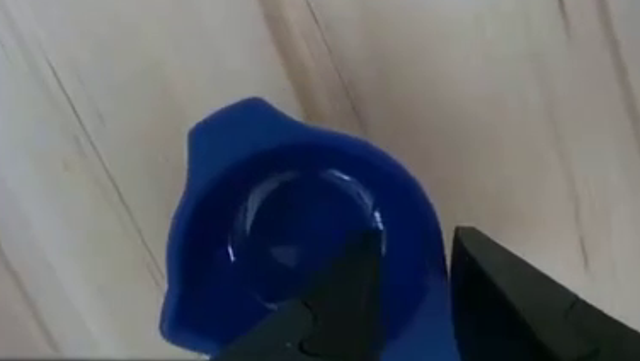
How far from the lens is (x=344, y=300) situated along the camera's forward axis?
0.075m

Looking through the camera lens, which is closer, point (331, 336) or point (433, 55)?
point (331, 336)

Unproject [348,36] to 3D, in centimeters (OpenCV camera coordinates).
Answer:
(0.6, -3.1, 12.0)

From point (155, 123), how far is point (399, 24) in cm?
5.8

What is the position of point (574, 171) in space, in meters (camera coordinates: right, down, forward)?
(0.059, -0.002, 0.124)

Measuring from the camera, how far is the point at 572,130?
122mm

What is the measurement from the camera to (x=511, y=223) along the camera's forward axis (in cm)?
12.8

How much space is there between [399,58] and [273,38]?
28mm

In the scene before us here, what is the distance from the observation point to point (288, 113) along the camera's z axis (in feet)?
0.406

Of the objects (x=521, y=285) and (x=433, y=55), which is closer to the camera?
(x=521, y=285)

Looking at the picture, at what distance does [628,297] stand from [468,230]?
2.29 inches

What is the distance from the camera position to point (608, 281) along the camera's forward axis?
0.130 meters

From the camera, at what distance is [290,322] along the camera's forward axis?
69 millimetres

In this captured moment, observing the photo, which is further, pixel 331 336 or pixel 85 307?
pixel 85 307

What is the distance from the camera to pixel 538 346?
6.3 cm

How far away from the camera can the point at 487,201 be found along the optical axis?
12.6cm

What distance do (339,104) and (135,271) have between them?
0.061 m

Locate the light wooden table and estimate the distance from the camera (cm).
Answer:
(530, 36), 11.8 cm

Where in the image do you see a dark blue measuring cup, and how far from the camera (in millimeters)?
(300, 249), 123 millimeters
